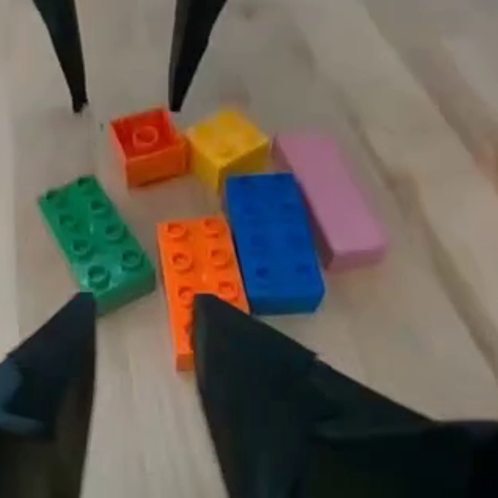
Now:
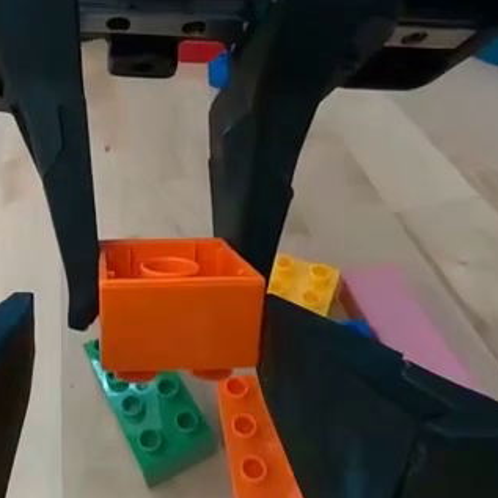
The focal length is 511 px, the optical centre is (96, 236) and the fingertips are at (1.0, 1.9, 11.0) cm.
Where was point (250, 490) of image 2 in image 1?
[183, 311]
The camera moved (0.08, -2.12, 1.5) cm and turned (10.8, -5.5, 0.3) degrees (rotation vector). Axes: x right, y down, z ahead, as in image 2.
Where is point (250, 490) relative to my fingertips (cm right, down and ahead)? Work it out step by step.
Match in image 1: (183, 311)
Lens distortion: small
Corrected for the turn = (183, 311) rotated by (-10.8, 5.5, -0.3) degrees = (241, 416)
Shift in y = 416 - 490 = -74 px
Pixels from centre = 416 - 236 = 180 px
Depth = (focal length * move down - pixels from centre * move ahead) / shift = (511 * (-2.12) - 180 * 1.5) / (-74) = (-1083.32 - 270) / (-74) = -1353.32 / (-74) = 18.3 cm
Right of the camera ≈ 5.5 cm
Down from the camera ≈ 9.3 cm
From the fingertips = (right, down, depth) - fingertips = (5.5, 9.3, 18.3) - (1.0, 1.9, 11.0) = (4.5, 7.4, 7.3) cm
Would closing now pinch that exact spot? no
